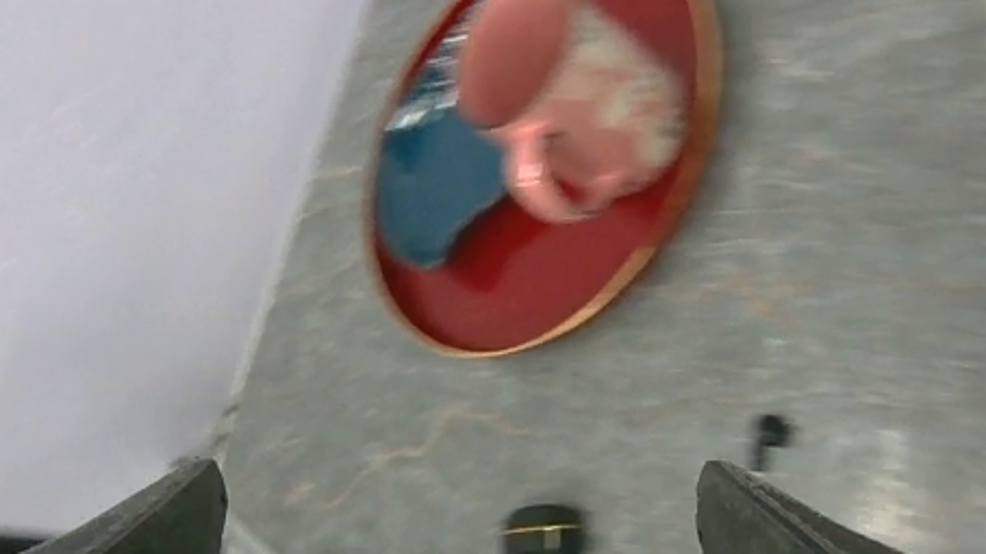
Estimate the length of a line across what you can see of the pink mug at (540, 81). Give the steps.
Real size ≈ 13.6 cm
Edges: (475, 16), (645, 186)
Size in pixels = √((645 − 475)² + (186 − 16)²) = 240 px
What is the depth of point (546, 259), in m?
0.559
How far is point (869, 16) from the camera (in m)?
0.440
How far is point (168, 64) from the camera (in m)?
0.750
